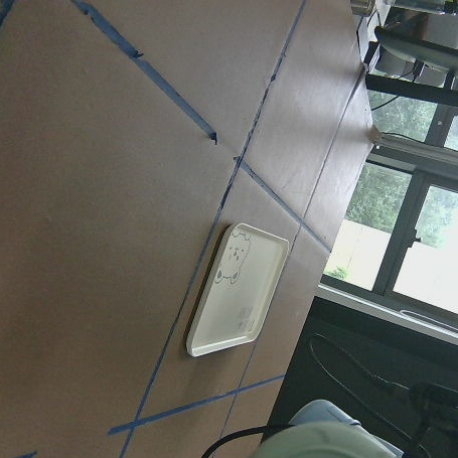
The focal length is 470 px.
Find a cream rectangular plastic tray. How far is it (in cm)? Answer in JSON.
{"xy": [252, 256], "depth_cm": 84.4}
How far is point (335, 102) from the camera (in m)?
1.011
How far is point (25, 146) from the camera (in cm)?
35.2
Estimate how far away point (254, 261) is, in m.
0.861
